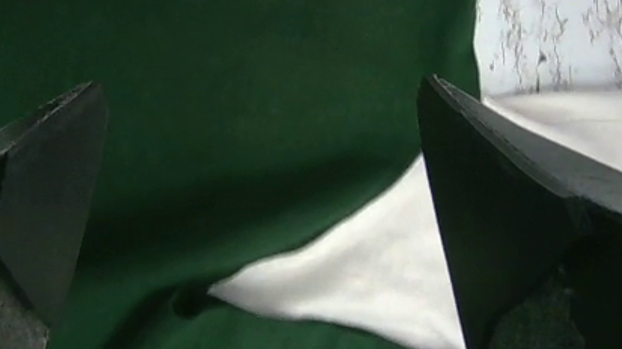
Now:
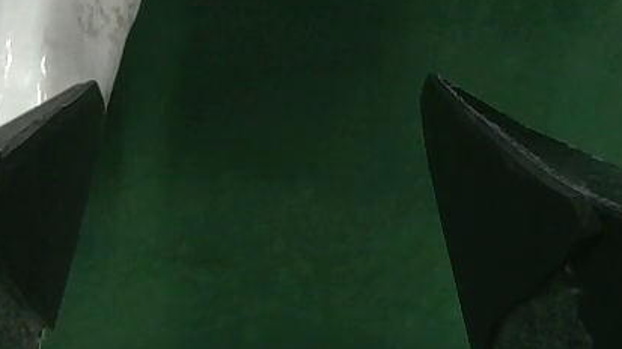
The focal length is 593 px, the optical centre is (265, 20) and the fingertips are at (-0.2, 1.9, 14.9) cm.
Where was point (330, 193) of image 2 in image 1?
[172, 28]
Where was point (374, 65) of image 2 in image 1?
out of view
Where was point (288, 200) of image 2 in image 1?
[141, 36]
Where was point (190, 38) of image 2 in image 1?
out of view
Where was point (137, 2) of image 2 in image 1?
out of view
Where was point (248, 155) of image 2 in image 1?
[107, 2]
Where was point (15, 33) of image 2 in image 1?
out of view
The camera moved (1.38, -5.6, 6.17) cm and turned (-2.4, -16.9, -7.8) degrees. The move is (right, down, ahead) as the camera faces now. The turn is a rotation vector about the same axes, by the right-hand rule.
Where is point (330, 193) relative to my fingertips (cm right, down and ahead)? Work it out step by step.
Same point in image 1: (172, 28)
Lens distortion: small
Corrected for the turn = (172, 28) rotated by (2.4, 16.9, 7.8) degrees = (349, 2)
Disparity in y = 2 - 193 = -191 px
Pixels from centre = 2 - 20 = -18 px
Depth = (focal length · move down - pixels from centre · move ahead) / disparity = (593 · (-5.6) - (-18) · 6.17) / (-191) = (-3320.8 - (-111.06)) / (-191) = -3209.74 / (-191) = 16.8 cm
Right of the camera = (x - centre x) · depth / focal length = (330 - 265) · 16.8 / 593 = 1.8 cm
Down from the camera = (y - centre y) · depth / focal length = (193 - 20) · 16.8 / 593 = 4.9 cm
From the fingertips = (right, down, depth) - fingertips = (1.8, 4.9, 16.8) - (-0.2, 1.9, 14.9) = (2.0, 3.0, 1.9) cm
Between the fingers? no
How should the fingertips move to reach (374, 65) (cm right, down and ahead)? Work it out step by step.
Same point in image 1: out of view, so can't triangulate
Estimated depth ≈ 16.4 cm
Right of the camera = (x - centre x) · depth / focal length = (374 - 265) · 16.4 / 593 = 3.0 cm
Down from the camera = (y - centre y) · depth / focal length = (65 - 20) · 16.4 / 593 = 1.2 cm
From the fingertips = (right, down, depth) - fingertips = (3.0, 1.2, 16.4) - (-0.2, 1.9, 14.9) = (3.2, -0.7, 1.5) cm
Between the fingers? maybe
